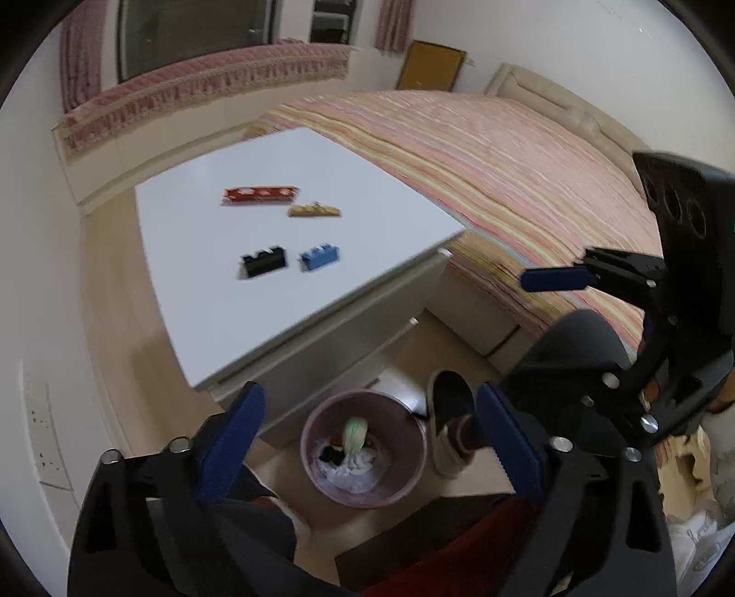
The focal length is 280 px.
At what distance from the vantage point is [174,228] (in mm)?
267

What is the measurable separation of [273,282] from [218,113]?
1.680m

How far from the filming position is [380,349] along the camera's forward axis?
470mm

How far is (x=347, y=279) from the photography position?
0.259 m

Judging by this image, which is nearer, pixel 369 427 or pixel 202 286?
pixel 202 286

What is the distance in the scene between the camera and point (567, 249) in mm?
509

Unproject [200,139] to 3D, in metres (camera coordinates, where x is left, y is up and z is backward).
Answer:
(1.018, 1.028, -1.232)

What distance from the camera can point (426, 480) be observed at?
0.582 metres

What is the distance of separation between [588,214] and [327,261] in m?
0.855

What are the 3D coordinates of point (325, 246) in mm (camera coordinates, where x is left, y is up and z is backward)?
(45, 63, -267)

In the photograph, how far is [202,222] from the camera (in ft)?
0.906

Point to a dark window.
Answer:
(193, 32)

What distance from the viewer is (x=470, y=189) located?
57.8cm

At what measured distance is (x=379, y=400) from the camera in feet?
1.623

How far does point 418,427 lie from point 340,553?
1.208 feet

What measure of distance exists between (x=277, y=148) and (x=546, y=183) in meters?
0.783

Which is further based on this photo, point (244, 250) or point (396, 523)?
point (396, 523)

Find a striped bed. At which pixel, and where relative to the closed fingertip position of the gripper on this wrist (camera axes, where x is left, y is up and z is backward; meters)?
(505, 169), offset (-0.391, 0.447, -0.552)

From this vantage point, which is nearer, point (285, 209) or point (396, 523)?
point (285, 209)
